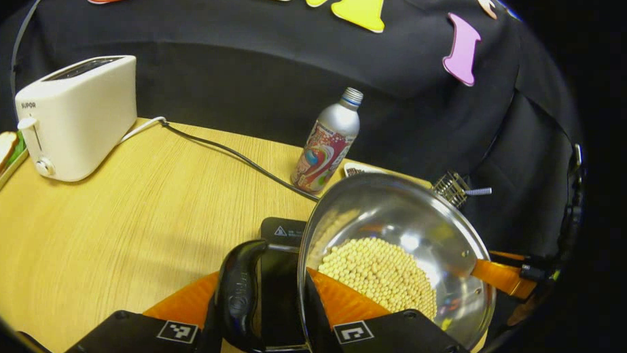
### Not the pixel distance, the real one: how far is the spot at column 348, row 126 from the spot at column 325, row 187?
~13.6 centimetres

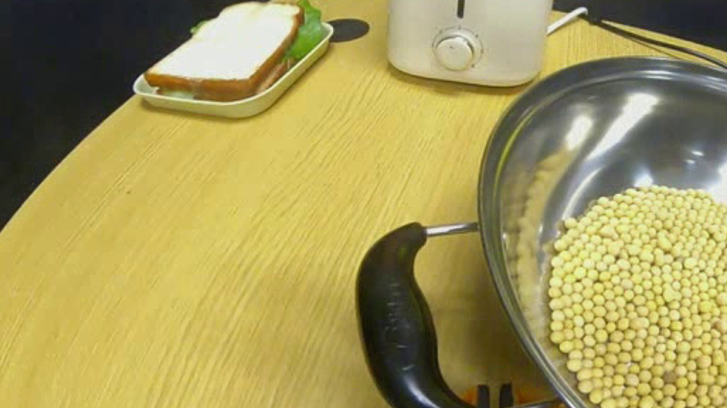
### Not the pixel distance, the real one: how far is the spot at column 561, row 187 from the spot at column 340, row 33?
~27.7 centimetres

